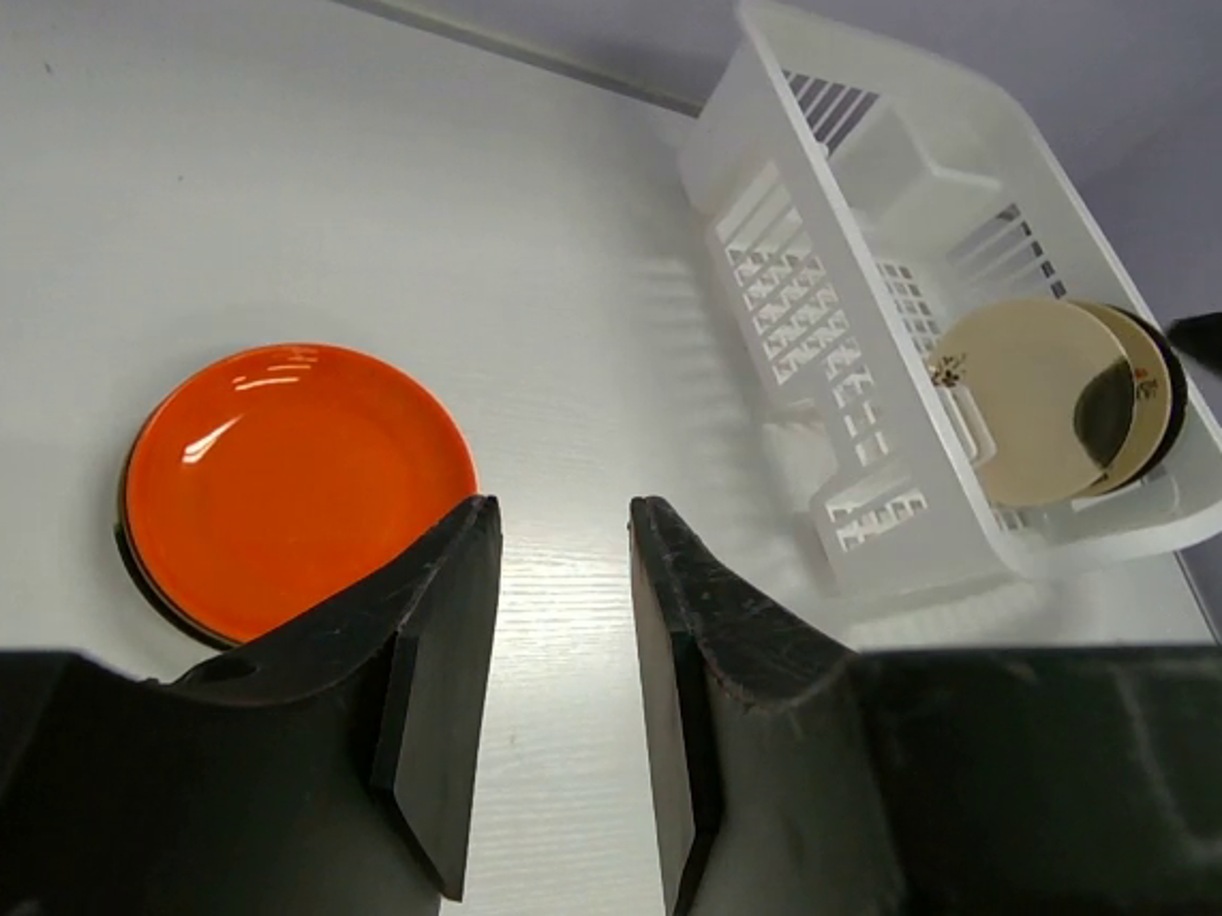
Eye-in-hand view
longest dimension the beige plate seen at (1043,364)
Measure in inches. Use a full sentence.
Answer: The estimated length of the beige plate seen at (1043,364) is 5.6 inches.
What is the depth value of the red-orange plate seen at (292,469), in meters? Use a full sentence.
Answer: The range from the camera to the red-orange plate seen at (292,469) is 0.391 meters.
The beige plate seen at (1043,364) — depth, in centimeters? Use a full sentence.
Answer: From the lens, the beige plate seen at (1043,364) is about 58.6 centimeters away.
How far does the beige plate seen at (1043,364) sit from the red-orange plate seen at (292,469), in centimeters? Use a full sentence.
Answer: In the real scene, the red-orange plate seen at (292,469) and the beige plate seen at (1043,364) are separated by 50.1 centimeters, point to point.
